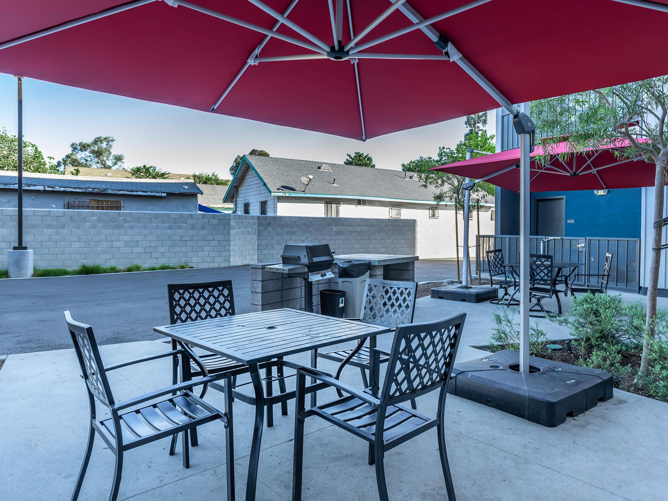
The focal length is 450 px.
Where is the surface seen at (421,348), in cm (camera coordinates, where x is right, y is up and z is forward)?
(41, -46, 212)

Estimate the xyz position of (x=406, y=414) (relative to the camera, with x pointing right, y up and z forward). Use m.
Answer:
(0.37, -0.85, 2.32)

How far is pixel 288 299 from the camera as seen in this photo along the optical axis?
5.99 metres

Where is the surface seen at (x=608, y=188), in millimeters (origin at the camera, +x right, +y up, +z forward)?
(4473, 1005, 7420)

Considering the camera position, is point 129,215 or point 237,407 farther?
point 129,215

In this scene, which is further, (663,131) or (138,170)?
(138,170)

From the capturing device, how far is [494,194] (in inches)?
491

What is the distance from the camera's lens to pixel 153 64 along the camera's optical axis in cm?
282

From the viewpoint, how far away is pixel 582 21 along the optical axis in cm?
230

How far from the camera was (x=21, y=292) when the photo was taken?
9.20 metres

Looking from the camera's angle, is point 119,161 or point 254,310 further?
point 119,161

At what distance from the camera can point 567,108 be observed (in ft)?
14.9

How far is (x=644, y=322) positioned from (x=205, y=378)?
14.3 ft

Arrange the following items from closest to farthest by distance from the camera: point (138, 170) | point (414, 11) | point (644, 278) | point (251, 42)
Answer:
point (414, 11) < point (251, 42) < point (644, 278) < point (138, 170)

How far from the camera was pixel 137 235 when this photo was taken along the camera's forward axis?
13748mm

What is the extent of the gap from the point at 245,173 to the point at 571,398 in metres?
21.3

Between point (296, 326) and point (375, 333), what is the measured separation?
1.73 ft

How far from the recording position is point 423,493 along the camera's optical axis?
2.26m

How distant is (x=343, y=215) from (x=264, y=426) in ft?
62.8

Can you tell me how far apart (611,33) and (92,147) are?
53806 millimetres

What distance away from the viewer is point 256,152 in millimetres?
45860

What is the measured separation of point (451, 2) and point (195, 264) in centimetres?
1366

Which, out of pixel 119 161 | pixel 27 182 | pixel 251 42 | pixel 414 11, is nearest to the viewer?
pixel 414 11
